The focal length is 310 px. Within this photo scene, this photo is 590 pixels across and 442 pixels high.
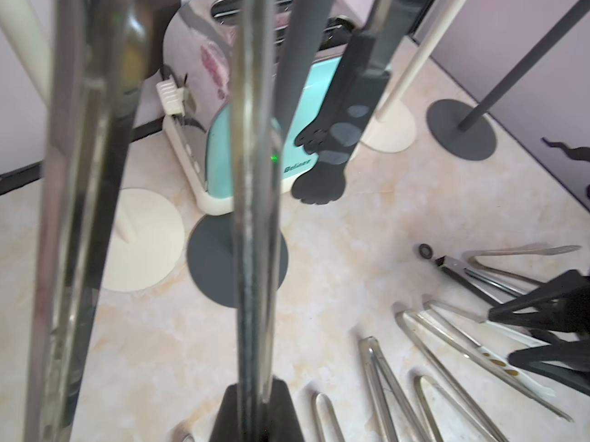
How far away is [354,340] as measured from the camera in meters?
0.414

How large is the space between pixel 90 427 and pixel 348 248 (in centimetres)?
38.1

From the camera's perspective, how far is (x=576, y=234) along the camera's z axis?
0.611 meters

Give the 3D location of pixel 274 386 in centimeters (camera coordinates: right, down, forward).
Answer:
(-0.6, 4.4, 8.6)

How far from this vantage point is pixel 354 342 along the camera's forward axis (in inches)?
16.23

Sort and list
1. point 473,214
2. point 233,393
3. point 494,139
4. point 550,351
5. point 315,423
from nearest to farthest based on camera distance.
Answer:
1. point 233,393
2. point 550,351
3. point 315,423
4. point 473,214
5. point 494,139

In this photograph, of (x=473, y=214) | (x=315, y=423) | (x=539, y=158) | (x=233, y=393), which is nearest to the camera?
(x=233, y=393)

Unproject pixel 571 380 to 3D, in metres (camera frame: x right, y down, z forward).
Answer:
(0.232, 0.128, 0.295)

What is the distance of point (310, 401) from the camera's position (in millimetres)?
366

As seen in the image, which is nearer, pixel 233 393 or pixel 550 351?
pixel 233 393

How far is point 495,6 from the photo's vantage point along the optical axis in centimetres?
68.2

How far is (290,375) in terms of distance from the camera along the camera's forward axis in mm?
370

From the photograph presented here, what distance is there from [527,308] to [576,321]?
3.5 cm

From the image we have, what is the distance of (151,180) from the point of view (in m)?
0.423

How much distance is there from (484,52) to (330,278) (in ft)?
2.007

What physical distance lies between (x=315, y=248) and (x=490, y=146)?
42.5cm

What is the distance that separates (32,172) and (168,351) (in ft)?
1.016

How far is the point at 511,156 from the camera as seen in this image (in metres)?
0.658

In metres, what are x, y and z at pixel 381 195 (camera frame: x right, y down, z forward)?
(0.136, -0.039, 0.530)

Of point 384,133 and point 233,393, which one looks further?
point 384,133

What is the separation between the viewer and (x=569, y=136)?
693mm

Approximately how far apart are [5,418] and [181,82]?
0.380 metres
